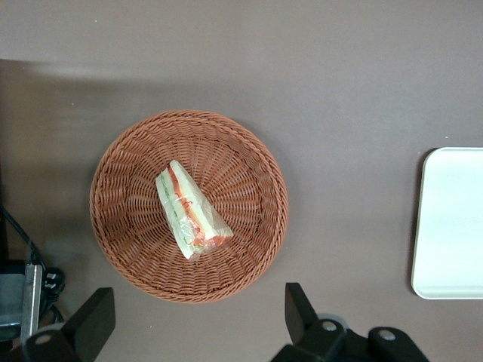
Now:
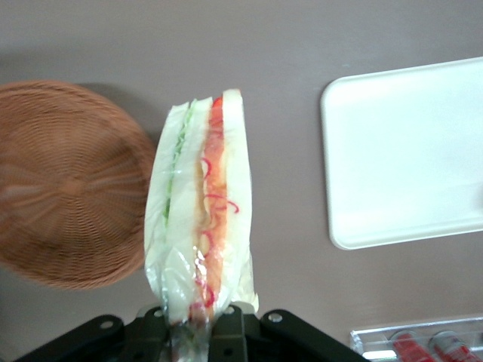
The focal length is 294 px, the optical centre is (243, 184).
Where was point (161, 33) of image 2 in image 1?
[300, 87]
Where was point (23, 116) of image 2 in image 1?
[170, 137]
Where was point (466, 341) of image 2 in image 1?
out of view
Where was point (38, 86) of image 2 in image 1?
[205, 116]
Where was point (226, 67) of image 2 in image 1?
[348, 123]
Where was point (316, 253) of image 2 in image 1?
[395, 298]
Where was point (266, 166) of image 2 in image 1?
[365, 212]
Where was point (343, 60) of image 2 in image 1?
[446, 133]
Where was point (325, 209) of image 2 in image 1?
[410, 258]
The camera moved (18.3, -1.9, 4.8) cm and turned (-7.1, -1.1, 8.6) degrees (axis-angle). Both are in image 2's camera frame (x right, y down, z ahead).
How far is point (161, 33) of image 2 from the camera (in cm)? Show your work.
In image 1: (300, 87)
Lens distortion: small
With the camera's turn undone = (300, 87) rotated by (7.1, 1.1, -8.6) degrees = (290, 36)
Disparity in x = 290 - 161 = 129 px
Pixels from centre = 290 - 243 = 47 px
Depth = (focal length * move right - pixels from centre * move ahead) / disparity = (294 * 18.3 - 47 * 4.8) / 129 = (5380.2 - 225.6) / 129 = 5154.6 / 129 = 40.0 cm
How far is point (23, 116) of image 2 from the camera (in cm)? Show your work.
In image 1: (170, 137)
Lens distortion: small
With the camera's turn undone = (170, 137) rotated by (7.1, 1.1, -8.6) degrees = (165, 111)
Disparity in x = 165 - 23 = 142 px
Pixels from centre = 165 - 243 = -78 px
Depth = (focal length * move right - pixels from centre * move ahead) / disparity = (294 * 18.3 - (-78) * 4.8) / 142 = (5380.2 - (-374.4)) / 142 = 5754.6 / 142 = 40.5 cm
